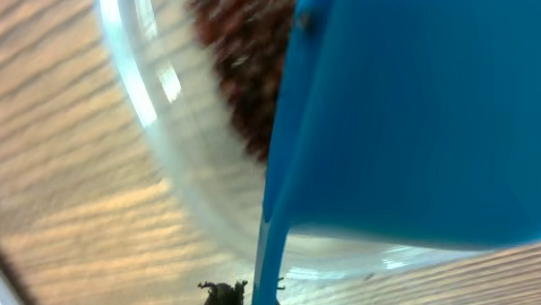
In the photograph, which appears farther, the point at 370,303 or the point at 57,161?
the point at 370,303

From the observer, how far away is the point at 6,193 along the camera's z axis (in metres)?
0.179

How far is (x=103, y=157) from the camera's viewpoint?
0.560ft

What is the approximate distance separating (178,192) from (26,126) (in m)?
0.077

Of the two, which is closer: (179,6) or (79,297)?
(179,6)

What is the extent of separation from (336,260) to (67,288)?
0.498 ft

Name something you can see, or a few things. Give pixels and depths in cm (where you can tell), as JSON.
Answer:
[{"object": "tub", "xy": [165, 160], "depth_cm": 17.0}, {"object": "blue scoop", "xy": [447, 103]}, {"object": "beans", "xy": [238, 70]}]

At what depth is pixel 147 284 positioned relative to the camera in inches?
7.73

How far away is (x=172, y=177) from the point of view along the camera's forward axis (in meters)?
0.173

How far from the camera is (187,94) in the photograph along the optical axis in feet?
0.523

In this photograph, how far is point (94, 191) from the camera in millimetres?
177

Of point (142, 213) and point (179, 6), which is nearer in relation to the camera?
point (179, 6)

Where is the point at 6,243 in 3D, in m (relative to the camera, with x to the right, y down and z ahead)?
(-0.145, 0.049, 0.190)

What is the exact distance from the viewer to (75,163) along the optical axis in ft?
0.565

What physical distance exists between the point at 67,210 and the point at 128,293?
0.190 feet

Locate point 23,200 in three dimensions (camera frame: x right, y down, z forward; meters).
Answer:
(-0.127, 0.024, 0.180)

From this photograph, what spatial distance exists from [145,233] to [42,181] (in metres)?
0.057

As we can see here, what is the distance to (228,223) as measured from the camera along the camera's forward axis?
18.1 cm
